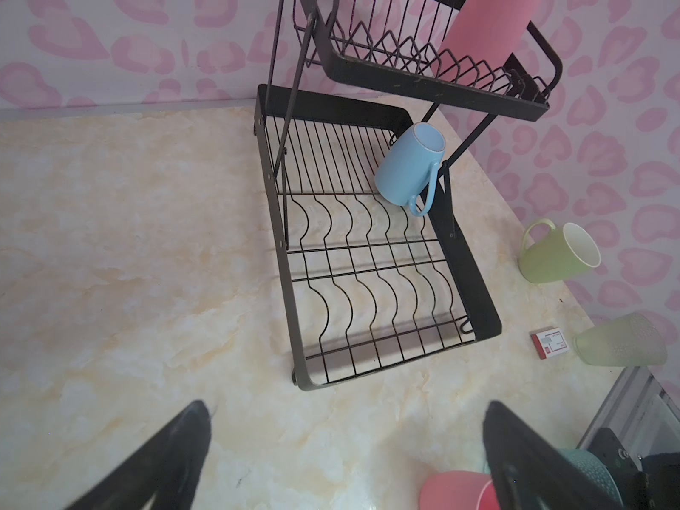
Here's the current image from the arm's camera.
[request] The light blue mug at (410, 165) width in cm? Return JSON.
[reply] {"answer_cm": 8.4}
